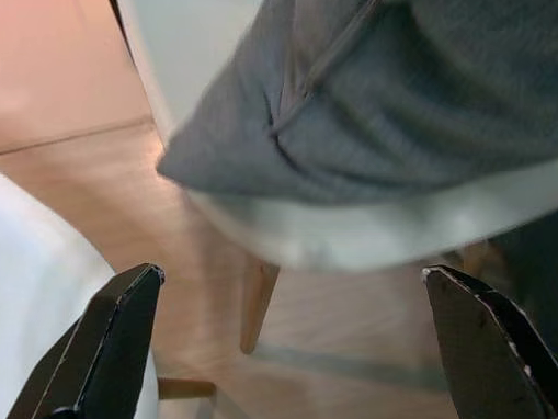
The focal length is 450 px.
The z-distance from the camera to the spot at pixel (285, 88) is 21.1cm.
The spot at pixel (167, 129) is at a depth of 33.4cm.
The distance between the lens and the spot at pixel (18, 408) is 6.5cm.
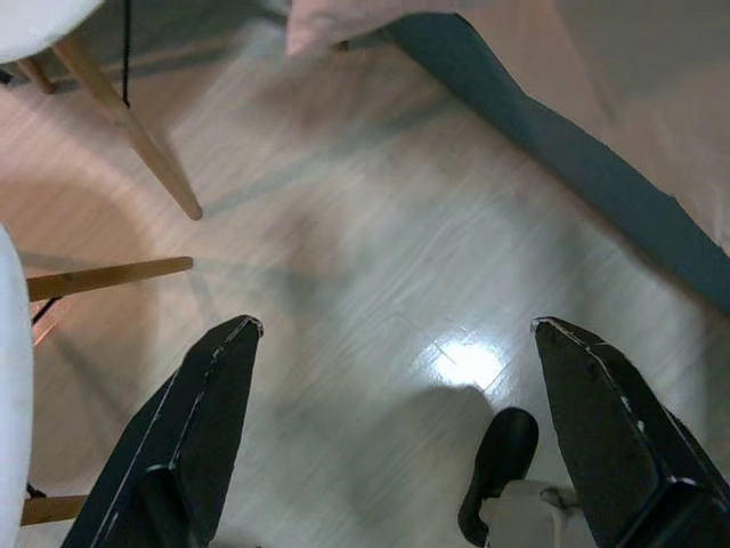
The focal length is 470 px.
The z-distance from the camera to the spot at pixel (62, 93) is 80.1cm.
The spot at pixel (351, 162) is at a depth of 71.0cm.
The distance between the lens and the spot at pixel (87, 368) is 69.2cm.
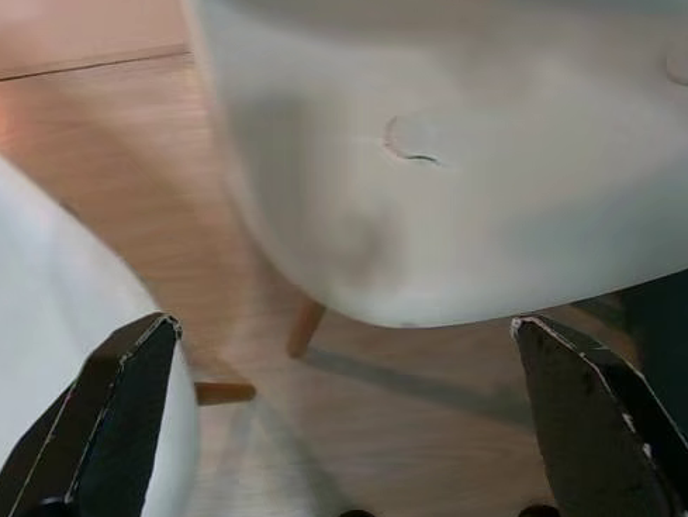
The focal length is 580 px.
The z-distance from the camera to the spot at pixel (525, 92) is 37.7cm.
The spot at pixel (432, 113) is at a depth of 36.8cm.
The distance between the lens and the spot at pixel (659, 50) is 39.0cm.
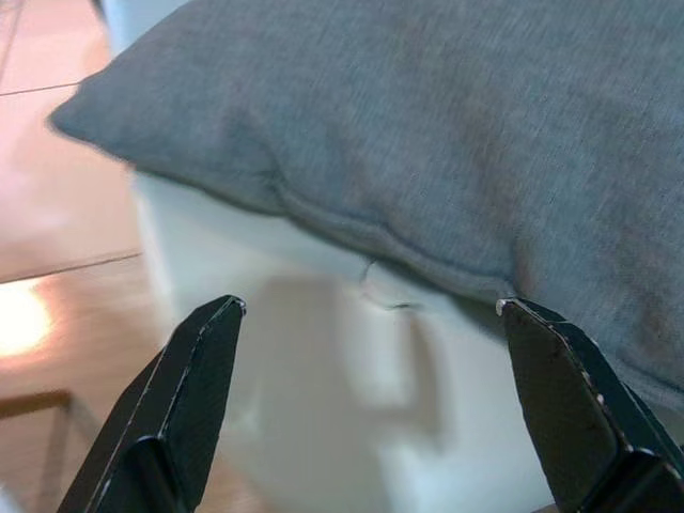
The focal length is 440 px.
The z-distance from the camera to the spot at pixel (615, 28) is 12.1cm.
The spot at pixel (639, 322) is at a depth of 13.3cm.
The distance between the lens and the spot at pixel (611, 423) is 6.9cm.
